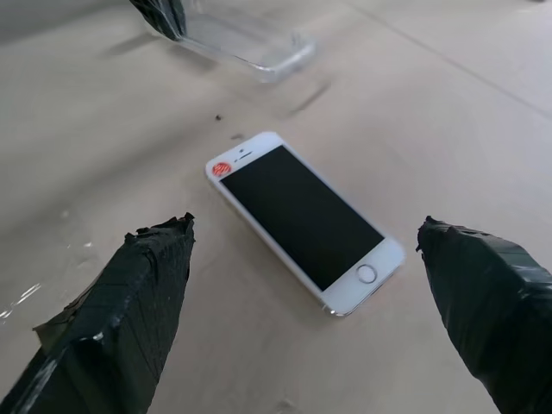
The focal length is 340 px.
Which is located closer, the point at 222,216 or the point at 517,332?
the point at 517,332

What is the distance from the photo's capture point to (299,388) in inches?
5.71

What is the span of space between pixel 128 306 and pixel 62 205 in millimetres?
161

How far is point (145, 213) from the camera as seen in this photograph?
19.1cm

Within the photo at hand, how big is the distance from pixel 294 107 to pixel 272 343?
0.163 m

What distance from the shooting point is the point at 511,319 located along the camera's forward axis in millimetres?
63

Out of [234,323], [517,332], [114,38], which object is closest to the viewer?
[517,332]

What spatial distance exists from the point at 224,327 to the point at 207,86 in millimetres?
176

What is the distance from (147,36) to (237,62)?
8.5 cm

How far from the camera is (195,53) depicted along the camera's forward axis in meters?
0.275

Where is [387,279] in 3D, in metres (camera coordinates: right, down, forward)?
(0.059, 0.037, 0.174)

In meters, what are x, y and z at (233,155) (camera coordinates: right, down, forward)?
(-0.024, -0.032, 0.212)

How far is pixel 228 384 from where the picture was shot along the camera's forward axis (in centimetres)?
14.3

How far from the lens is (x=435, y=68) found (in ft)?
0.931

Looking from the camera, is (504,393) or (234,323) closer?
(504,393)

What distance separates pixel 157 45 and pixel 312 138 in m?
0.159

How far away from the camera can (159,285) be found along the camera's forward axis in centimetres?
7.3

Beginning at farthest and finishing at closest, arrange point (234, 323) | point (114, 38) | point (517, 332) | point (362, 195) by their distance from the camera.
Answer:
point (114, 38) → point (362, 195) → point (234, 323) → point (517, 332)

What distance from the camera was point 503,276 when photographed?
0.217 ft

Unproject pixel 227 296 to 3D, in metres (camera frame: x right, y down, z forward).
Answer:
(-0.022, 0.044, 0.168)

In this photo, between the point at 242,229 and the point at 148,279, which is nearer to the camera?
the point at 148,279

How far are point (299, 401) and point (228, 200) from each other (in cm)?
10.9

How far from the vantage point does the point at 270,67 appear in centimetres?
27.0
